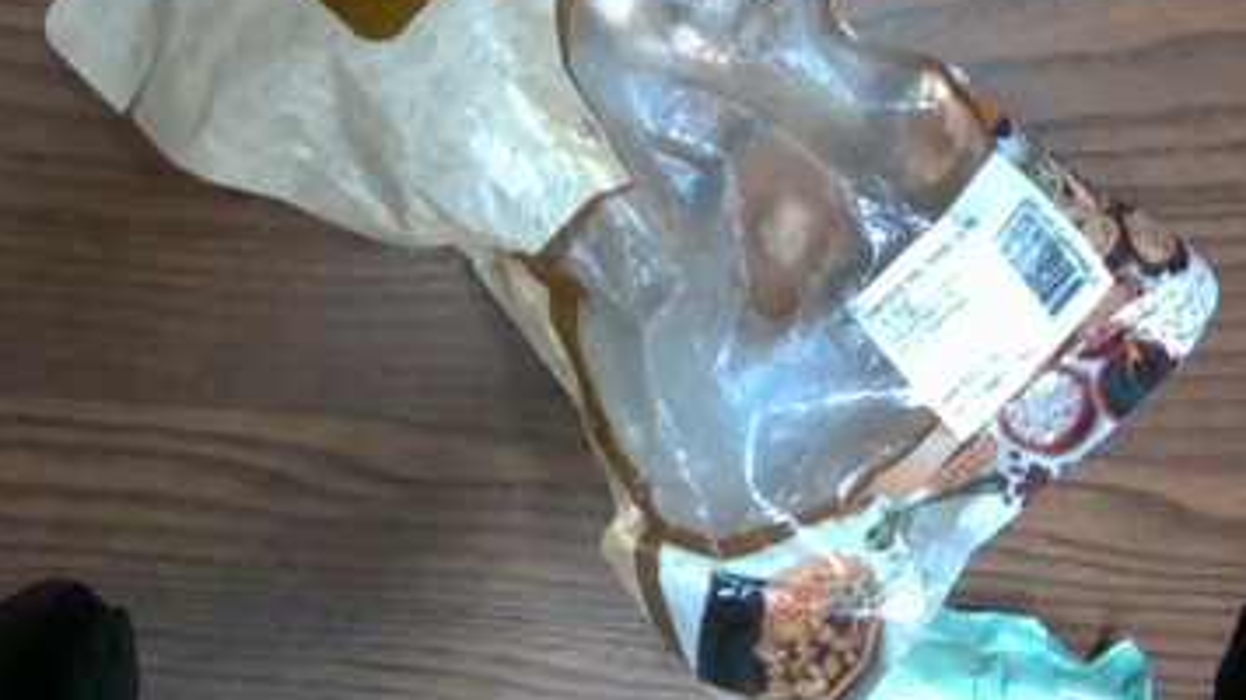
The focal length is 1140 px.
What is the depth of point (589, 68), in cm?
21.7
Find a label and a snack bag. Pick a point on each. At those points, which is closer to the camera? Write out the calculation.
Label: at (978, 302), depth: about 23.3 cm
Snack bag: at (456, 15), depth: about 19.9 cm
Depths: 19.9 < 23.3
Closer: snack bag
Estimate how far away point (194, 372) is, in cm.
24.3
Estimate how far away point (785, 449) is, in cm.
22.8
